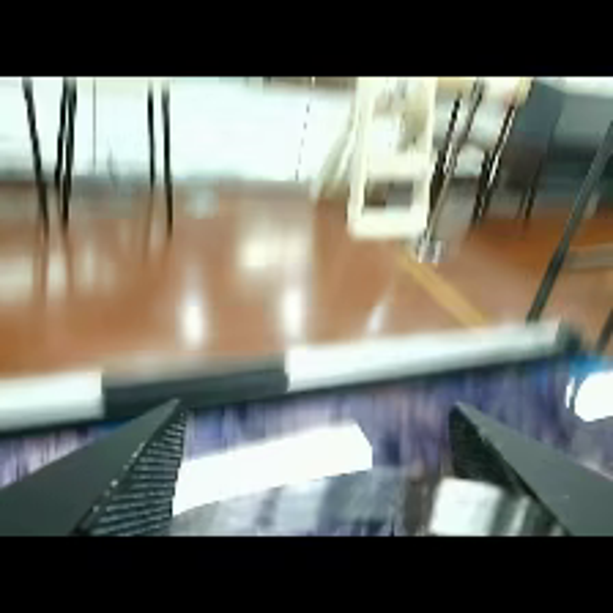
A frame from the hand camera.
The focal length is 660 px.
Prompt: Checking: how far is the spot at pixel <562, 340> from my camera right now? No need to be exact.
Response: 1.3 m

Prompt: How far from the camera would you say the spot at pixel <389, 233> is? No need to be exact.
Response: 3.3 m

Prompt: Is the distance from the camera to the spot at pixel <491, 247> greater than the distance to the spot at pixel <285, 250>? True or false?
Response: true

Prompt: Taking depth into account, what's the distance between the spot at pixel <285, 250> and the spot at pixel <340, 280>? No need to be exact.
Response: 0.3 m

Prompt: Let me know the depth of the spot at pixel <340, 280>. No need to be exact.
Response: 2.8 m

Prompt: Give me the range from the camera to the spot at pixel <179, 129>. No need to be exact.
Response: 3.5 m

